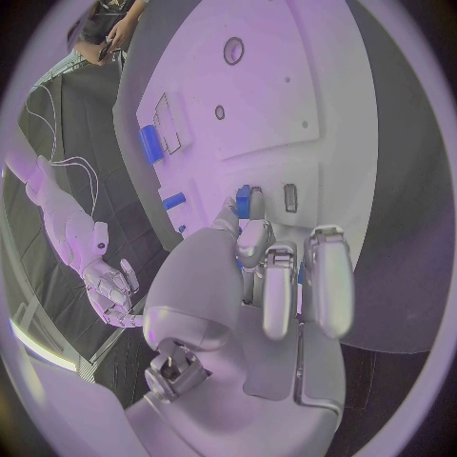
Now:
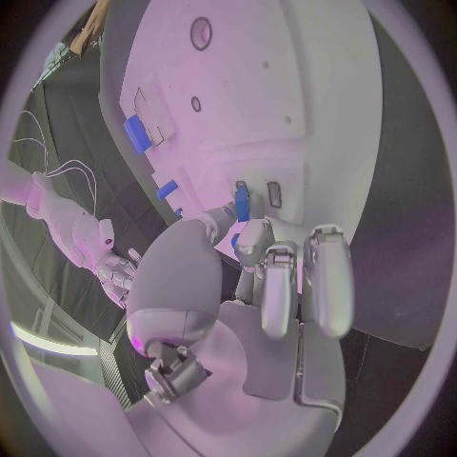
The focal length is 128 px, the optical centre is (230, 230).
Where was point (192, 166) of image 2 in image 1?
[204, 177]
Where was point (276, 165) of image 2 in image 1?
[293, 168]
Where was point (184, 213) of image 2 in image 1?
[186, 231]
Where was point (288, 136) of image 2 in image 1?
[304, 139]
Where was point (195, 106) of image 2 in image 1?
[219, 114]
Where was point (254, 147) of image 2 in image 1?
[272, 153]
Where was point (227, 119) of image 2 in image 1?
[248, 126]
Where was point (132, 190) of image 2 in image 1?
[133, 211]
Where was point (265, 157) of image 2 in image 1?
[282, 162]
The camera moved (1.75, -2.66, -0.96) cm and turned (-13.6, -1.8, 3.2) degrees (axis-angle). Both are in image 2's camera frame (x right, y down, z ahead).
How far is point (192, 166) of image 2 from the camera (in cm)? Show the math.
Match in image 1: (204, 177)
Lens distortion: too large to triangulate
Depth by eye ≈ 17.1 cm
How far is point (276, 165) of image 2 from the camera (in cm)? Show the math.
Match in image 1: (293, 168)
Lens distortion: too large to triangulate
Depth by eye ≈ 9.3 cm
